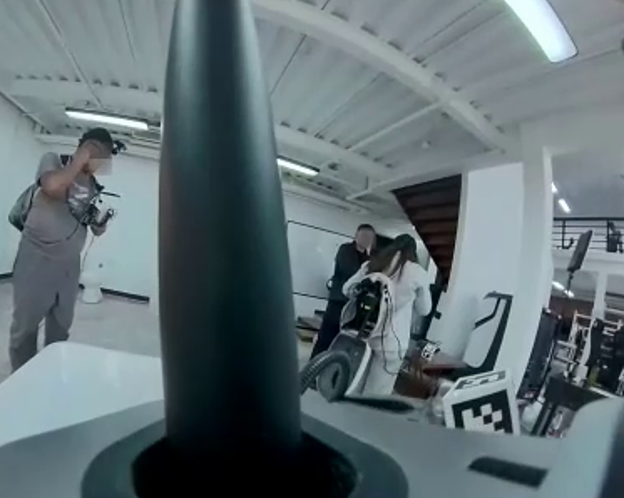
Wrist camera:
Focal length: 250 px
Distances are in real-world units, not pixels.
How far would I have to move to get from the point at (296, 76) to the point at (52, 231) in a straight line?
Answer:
Measured in 3D, the distance from the point at (296, 76) to the point at (52, 231) is 7.7 ft.
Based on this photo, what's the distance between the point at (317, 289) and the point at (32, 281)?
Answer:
In the real scene, the point at (317, 289) and the point at (32, 281) are separated by 9.7 ft, point to point.
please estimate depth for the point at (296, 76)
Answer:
In camera coordinates, the point at (296, 76) has a depth of 7.2 ft.
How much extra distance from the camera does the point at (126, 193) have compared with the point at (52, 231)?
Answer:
Seen from the camera, the point at (126, 193) lies further off than the point at (52, 231) by about 8.4 ft.
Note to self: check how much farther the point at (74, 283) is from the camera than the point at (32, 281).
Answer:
The distance from the camera to the point at (74, 283) minus the distance to the point at (32, 281) comes out to 0.8 ft.
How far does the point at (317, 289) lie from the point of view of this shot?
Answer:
Measured from the camera, the point at (317, 289) is 10.9 ft away.
